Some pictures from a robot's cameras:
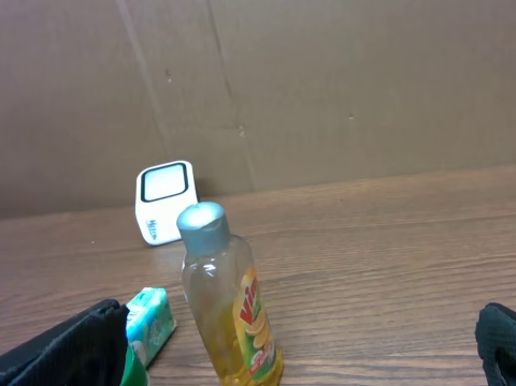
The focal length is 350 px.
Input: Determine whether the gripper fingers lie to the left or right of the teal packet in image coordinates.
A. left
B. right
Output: B
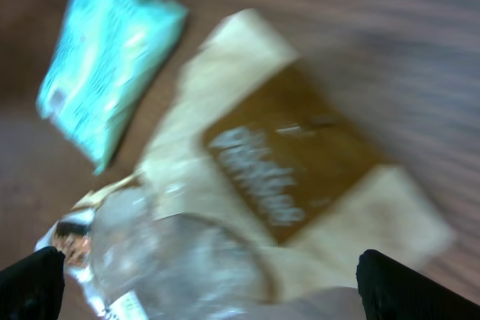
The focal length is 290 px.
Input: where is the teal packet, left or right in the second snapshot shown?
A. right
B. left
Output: B
